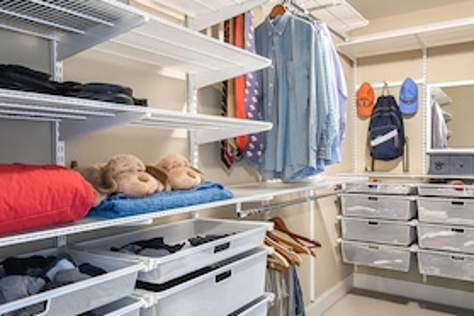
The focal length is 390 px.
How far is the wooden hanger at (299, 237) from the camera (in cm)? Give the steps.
Edge pixels: (271, 218), (317, 247)
True size ~ 32.2 cm
Size in pixels = sqrt((317 - 271)**2 + (247 - 218)**2) = 54 px
Distance from the camera = focal length * true size / size in pixels = 390 * 32.2 / 54 = 232.6 cm
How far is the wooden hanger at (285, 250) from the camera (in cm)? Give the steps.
Edge pixels: (264, 242), (300, 265)
True size ~ 21.0 cm
Size in pixels = sqrt((300 - 264)**2 + (265 - 242)**2) = 43 px
Distance from the camera = focal length * true size / size in pixels = 390 * 21.0 / 43 = 190.5 cm
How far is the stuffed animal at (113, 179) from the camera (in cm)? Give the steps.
Edge pixels: (69, 166), (168, 187)
True size ~ 34.4 cm
Size in pixels = sqrt((168 - 69)**2 + (187 - 166)**2) = 101 px
Distance from the camera = focal length * true size / size in pixels = 390 * 34.4 / 101 = 132.8 cm
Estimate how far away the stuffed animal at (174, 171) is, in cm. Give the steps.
Edge pixels: (167, 153), (190, 189)
True size ~ 16.2 cm
Size in pixels = sqrt((190 - 167)**2 + (189 - 153)**2) = 43 px
Distance from the camera = focal length * true size / size in pixels = 390 * 16.2 / 43 = 146.9 cm
